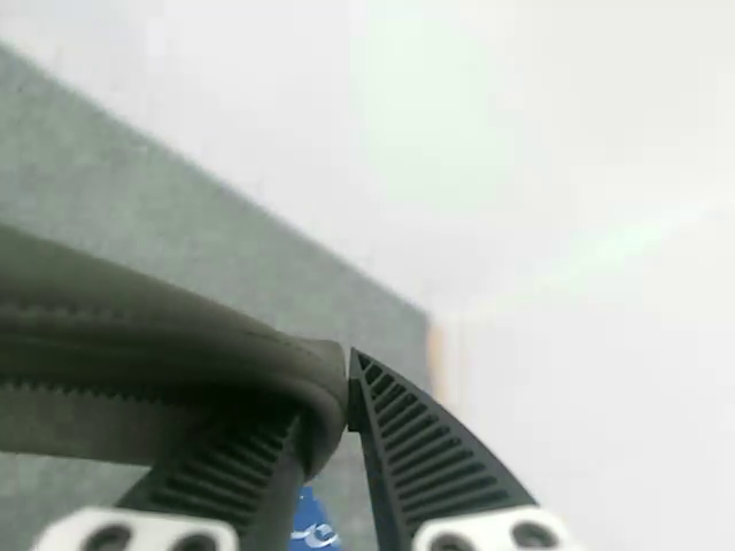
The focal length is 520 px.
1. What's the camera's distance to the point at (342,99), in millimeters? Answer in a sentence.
The point at (342,99) appears at a camera distance of 476 mm.
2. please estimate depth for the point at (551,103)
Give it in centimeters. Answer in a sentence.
The z-distance from the camera to the point at (551,103) is 47.0 cm.
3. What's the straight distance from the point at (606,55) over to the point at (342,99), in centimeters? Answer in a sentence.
The segment joining the point at (606,55) and the point at (342,99) has a length of 22.7 cm.
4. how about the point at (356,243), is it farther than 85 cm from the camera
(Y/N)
N
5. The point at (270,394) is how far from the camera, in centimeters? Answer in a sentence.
Measured from the camera, the point at (270,394) is 10.8 cm away.
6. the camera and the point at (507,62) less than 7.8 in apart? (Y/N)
N
